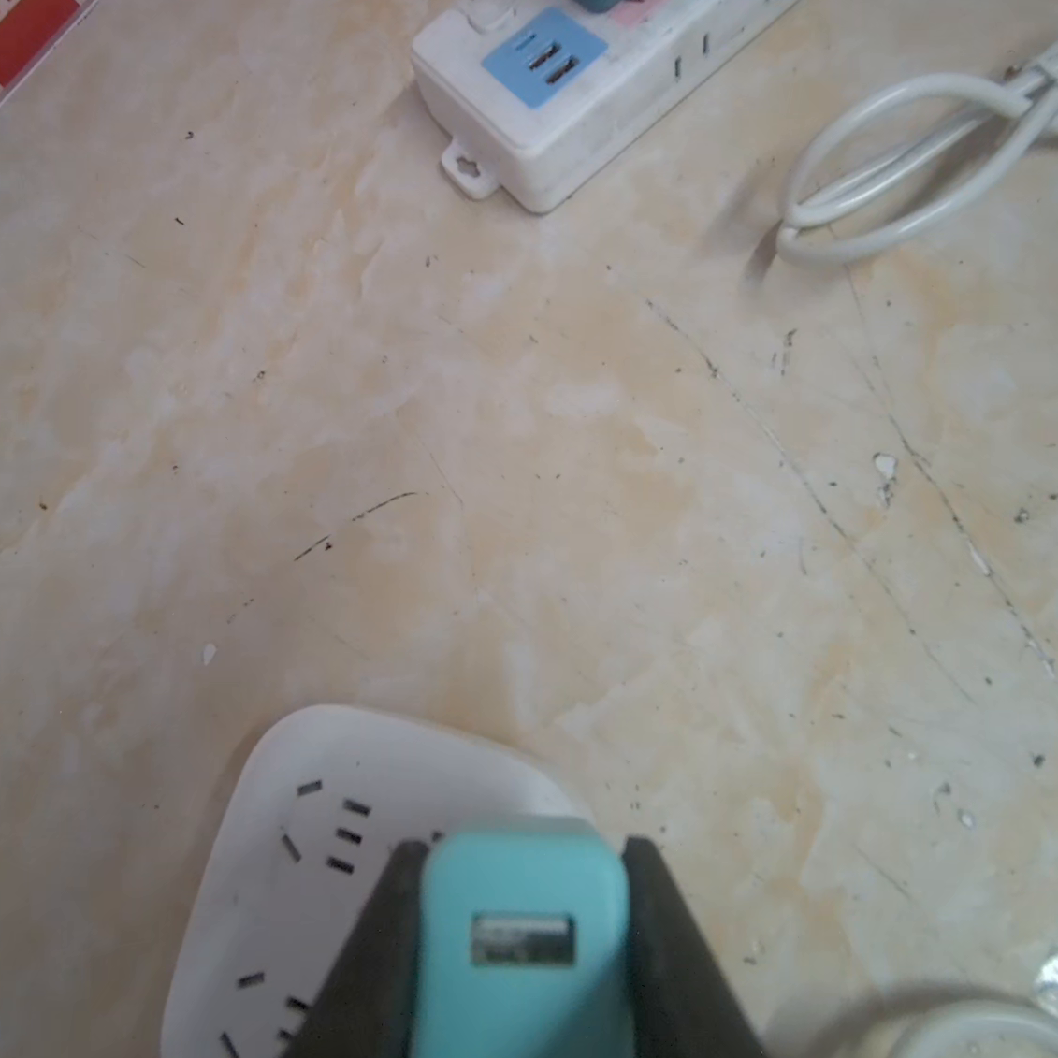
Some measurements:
If the hand sits mid-frame, which side of it, left or right, has less room to spare because of the white socket hub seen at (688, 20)?
right

Which way should the white socket hub slide to reach the farther side edge of the photo, right or left?
left

Pulled directly away from the camera, would the teal plug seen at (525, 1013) lead the way ahead of the white socket hub?
no

